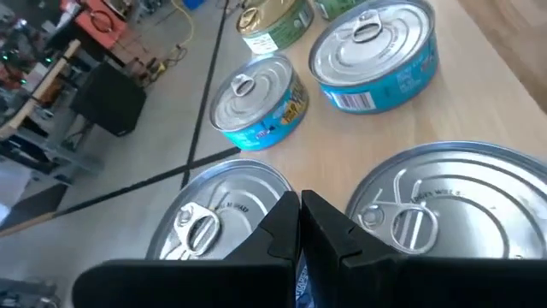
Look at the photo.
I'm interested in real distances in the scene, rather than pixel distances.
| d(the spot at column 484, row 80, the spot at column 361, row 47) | 8 centimeters |
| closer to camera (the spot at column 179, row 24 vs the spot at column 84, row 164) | the spot at column 84, row 164 |
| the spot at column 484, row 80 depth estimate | 16 centimeters |
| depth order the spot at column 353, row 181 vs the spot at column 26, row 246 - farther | the spot at column 26, row 246 |
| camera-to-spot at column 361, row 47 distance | 19 centimeters |
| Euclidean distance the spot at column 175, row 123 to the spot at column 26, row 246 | 218 centimeters |
